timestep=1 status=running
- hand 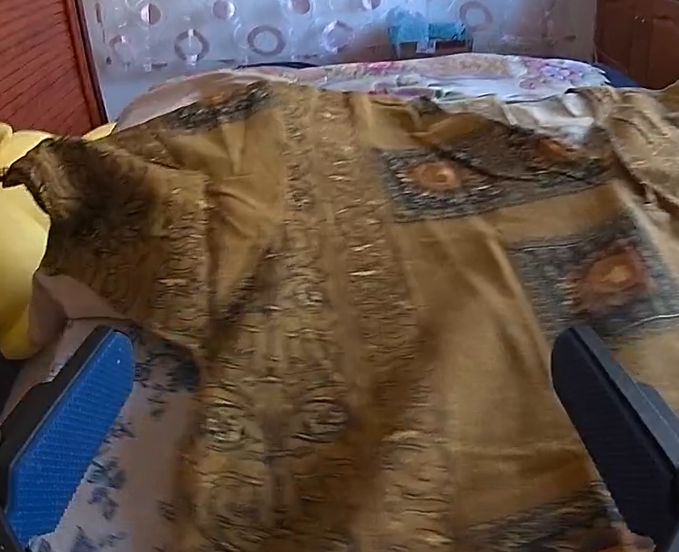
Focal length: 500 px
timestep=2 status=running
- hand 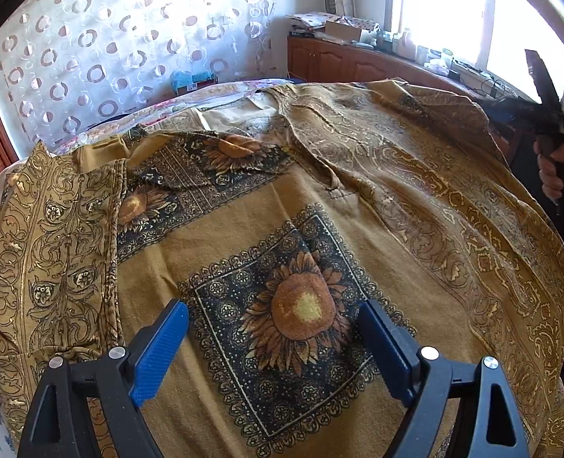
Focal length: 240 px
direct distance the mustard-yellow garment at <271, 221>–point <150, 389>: 107 mm
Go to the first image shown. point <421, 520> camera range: 151 mm
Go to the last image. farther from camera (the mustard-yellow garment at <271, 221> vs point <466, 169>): point <466, 169>
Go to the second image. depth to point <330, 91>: 293 mm
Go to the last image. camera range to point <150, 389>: 59 mm
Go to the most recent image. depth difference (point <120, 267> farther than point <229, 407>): 39 mm
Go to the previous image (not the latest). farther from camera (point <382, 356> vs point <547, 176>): point <547, 176>
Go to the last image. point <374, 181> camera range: 170 mm
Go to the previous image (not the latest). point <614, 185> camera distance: 292 mm
